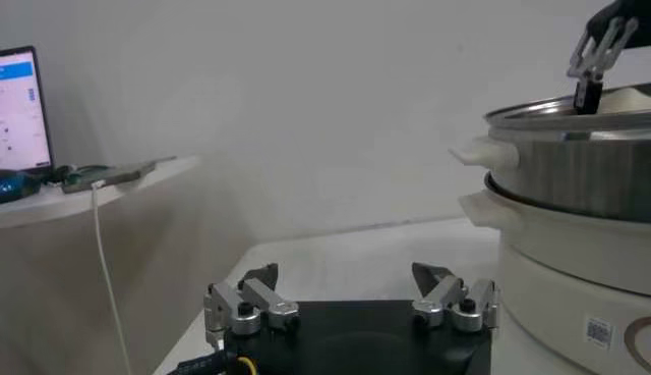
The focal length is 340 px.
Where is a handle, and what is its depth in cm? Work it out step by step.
Location: (493, 154)
Opposite edges: (462, 147), (518, 159)
Span in the image = √((518 - 462)² + (159 - 147)²) = 57 px
True span ≈ 5.1 cm
Depth = focal length × true span / span in the image = 340 × 5.1 / 57 = 30.4 cm
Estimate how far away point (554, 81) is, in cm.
61.1
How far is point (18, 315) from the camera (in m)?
0.851
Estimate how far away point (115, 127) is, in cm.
70.6
